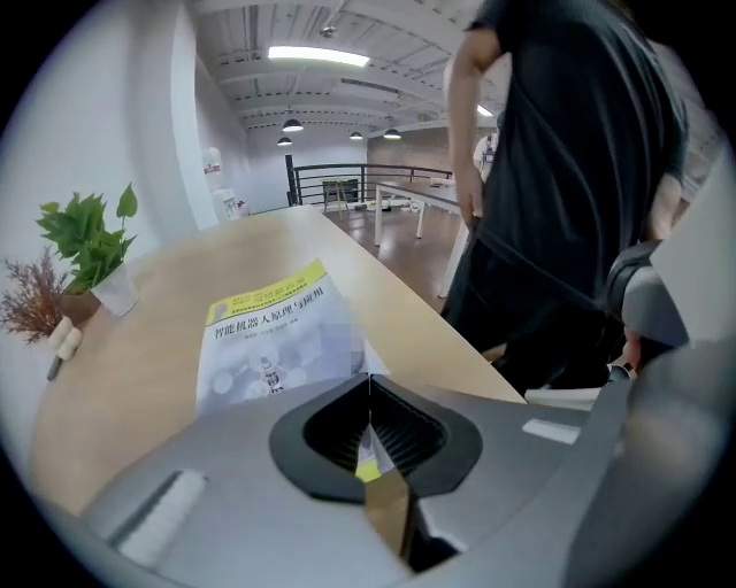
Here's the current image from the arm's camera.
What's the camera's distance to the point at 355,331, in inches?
7.5 inches
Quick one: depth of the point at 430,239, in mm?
2400 millimeters
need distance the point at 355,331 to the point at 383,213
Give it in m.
3.692 meters
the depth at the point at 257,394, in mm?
126 millimeters
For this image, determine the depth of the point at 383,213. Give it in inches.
136.0 inches
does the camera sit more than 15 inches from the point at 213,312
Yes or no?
no
